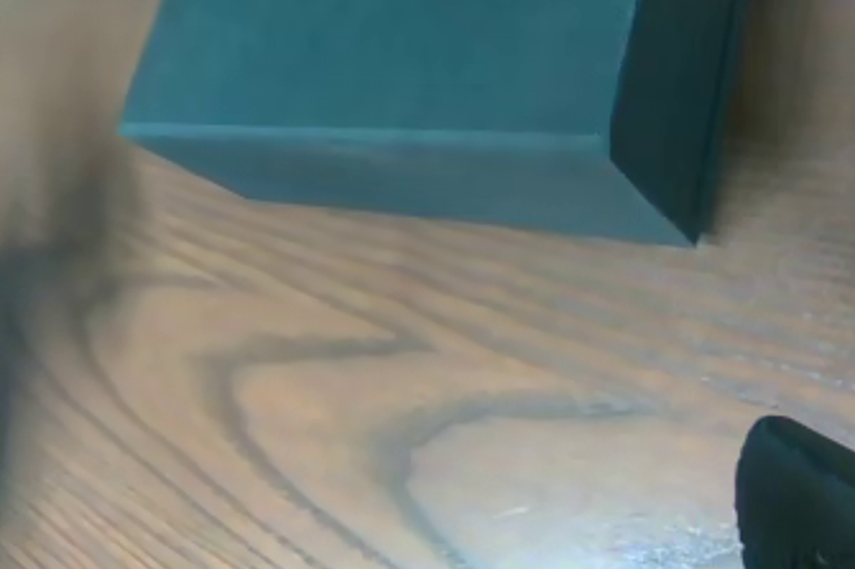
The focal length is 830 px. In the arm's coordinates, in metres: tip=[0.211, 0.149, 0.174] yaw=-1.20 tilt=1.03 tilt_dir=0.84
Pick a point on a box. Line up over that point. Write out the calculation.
Box: at (440, 49)
Where the gripper would land: (725, 538)
Offset right in the picture ≈ -0.033 m
Offset up in the picture ≈ 0.129 m
Picture right, in the arm's axes = (cos(yaw), sin(yaw)) = (cos(-1.20), sin(-1.20)) = (0.362, -0.932)
Picture up, in the arm's axes = (-sin(yaw), cos(yaw)) = (0.932, 0.362)
Move = offset right × picture right + offset up × picture up = -0.033 × (0.362, -0.932) + 0.129 × (0.932, 0.362) = (0.108, 0.077) m
New position = tip + move = (0.211, 0.149) + (0.108, 0.077) = (0.319, 0.226) m
Length of the move = √(0.108² + 0.077²) = 0.133 m
Lined up before moving (within 0.02 m)? 0.133 ≥ 0.02, so no
